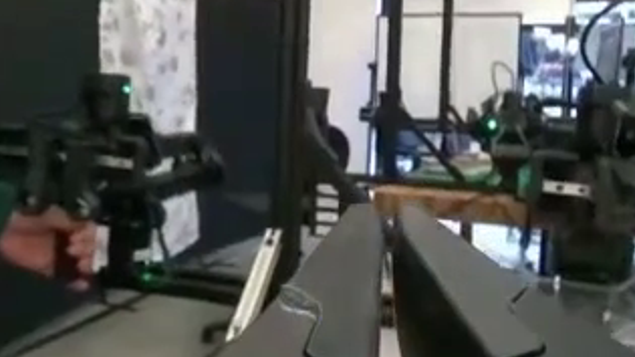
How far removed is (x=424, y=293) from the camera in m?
0.084

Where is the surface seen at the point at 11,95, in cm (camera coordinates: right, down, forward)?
(-131.0, -35.8, 281.1)

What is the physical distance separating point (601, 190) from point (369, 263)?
53.7cm

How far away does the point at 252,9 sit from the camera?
369.8 centimetres

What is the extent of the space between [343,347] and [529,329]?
19 millimetres

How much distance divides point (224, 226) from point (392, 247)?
3.020 meters

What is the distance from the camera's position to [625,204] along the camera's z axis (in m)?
0.550

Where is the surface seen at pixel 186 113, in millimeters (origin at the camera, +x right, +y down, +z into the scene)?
(-748, -377, 3767)

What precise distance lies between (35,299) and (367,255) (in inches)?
98.11

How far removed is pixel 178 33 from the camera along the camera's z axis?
373.6cm

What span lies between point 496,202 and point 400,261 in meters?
1.824

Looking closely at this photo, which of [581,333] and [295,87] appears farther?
[295,87]

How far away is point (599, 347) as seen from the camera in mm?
61

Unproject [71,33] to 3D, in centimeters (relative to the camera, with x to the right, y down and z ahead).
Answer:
(-116.0, -69.0, 307.5)

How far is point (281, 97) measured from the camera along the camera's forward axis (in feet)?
2.709

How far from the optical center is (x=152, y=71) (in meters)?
3.560

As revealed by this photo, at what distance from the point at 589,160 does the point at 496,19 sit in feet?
10.960

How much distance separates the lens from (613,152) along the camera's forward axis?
0.600 meters

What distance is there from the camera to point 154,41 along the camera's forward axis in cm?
356.6
